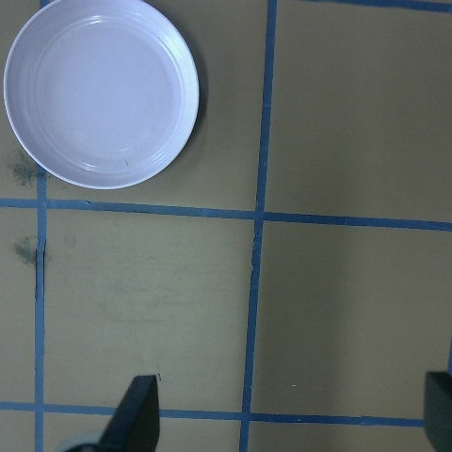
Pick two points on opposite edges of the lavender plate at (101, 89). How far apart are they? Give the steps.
Actual size ≈ 19.8 cm
Edge pixels: (4, 94), (199, 94)
Size in pixels = 199 - 4 = 195 px
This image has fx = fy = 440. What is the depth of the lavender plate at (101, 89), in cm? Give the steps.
Depth = focal length * actual size / size in pixels = 440 * 19.8 / 195 = 44.7 cm
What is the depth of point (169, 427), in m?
0.513
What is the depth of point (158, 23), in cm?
44.9
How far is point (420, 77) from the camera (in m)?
0.479
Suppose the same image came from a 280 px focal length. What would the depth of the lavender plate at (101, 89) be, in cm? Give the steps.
Depth = focal length * actual size / size in pixels = 280 * 19.8 / 195 = 28.4 cm
